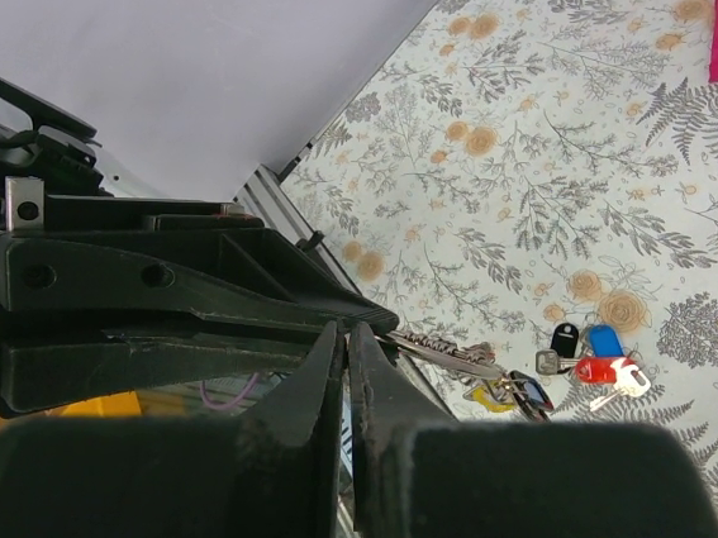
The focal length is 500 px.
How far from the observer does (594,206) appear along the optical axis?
49.2 centimetres

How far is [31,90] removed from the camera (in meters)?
0.617

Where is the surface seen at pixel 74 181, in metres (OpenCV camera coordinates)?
(-0.160, -0.049, 0.274)

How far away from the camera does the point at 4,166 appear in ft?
0.804

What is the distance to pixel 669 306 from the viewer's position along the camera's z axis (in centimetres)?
42.5

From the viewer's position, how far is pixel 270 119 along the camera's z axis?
80.2 cm

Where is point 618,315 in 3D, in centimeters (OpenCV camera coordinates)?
(23.3, 4.2, 44.5)

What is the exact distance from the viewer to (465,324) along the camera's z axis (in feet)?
1.734

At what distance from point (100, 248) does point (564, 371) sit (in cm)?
41.6

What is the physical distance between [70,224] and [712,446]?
0.449m

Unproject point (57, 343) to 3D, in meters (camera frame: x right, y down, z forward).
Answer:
(-0.093, 0.023, 0.150)

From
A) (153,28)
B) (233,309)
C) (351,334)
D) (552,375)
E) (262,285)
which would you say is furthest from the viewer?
(153,28)

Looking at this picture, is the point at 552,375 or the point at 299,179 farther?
the point at 299,179

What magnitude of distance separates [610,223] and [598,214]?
0.016 m

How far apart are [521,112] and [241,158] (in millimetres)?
455

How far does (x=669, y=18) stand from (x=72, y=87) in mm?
709

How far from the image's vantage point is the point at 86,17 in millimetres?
597

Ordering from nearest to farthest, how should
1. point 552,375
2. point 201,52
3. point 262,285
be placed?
point 262,285, point 552,375, point 201,52

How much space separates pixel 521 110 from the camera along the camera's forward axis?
580 millimetres

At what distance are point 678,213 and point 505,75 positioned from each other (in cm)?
27.3

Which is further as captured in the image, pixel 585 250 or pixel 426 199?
pixel 426 199

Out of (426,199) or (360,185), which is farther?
(360,185)

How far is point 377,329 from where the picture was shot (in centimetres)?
16.6
